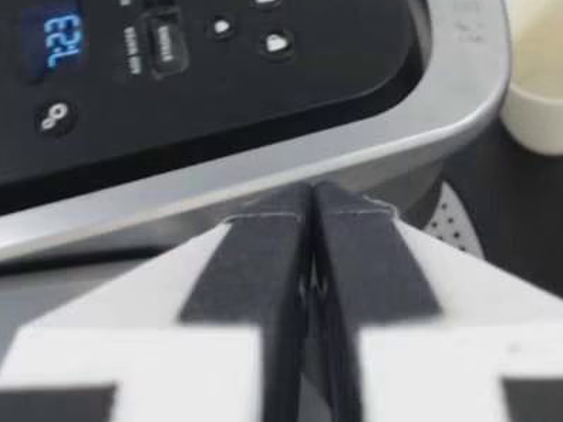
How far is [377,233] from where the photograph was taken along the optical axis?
9.7 cm

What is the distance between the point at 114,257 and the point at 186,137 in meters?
0.042

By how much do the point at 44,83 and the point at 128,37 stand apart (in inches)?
0.98

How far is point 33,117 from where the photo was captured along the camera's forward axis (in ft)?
0.772

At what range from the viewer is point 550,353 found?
2.52 inches

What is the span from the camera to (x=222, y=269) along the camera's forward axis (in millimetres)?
85

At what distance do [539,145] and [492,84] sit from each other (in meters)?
0.290

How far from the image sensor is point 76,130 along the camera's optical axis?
0.233 meters

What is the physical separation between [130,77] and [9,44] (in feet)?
0.119

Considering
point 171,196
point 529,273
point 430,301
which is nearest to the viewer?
point 430,301

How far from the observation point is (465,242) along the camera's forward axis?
18.85 inches

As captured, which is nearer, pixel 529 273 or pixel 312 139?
pixel 312 139

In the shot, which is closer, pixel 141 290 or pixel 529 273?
pixel 141 290

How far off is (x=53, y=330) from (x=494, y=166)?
1.571ft

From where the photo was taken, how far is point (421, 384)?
0.062 metres

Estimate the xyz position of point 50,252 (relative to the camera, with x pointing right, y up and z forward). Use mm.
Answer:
(-59, -10, 234)

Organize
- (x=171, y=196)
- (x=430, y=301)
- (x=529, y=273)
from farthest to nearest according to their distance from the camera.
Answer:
(x=529, y=273)
(x=171, y=196)
(x=430, y=301)

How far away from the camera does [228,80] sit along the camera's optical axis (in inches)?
9.17

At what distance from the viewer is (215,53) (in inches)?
9.30

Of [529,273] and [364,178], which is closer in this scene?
[364,178]

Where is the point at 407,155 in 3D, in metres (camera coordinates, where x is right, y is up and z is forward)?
(0.033, 0.014, 0.233)

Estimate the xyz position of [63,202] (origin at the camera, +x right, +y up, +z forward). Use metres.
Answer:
(-0.055, 0.002, 0.231)
